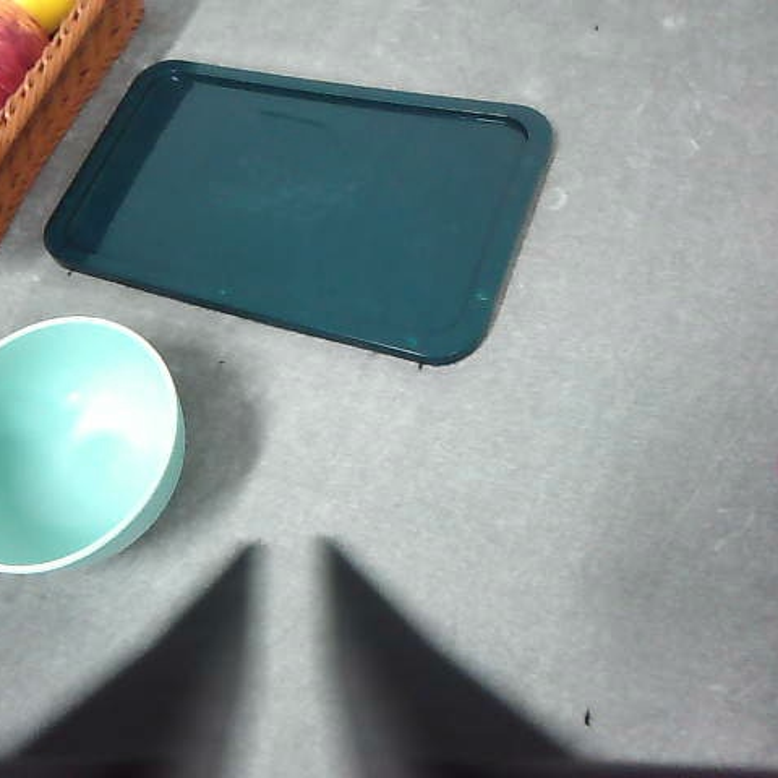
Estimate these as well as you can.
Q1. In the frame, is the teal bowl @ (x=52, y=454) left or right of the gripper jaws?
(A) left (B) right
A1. A

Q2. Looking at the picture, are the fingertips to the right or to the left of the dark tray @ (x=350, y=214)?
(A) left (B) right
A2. A

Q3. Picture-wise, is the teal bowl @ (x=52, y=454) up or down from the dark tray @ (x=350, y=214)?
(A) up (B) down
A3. B

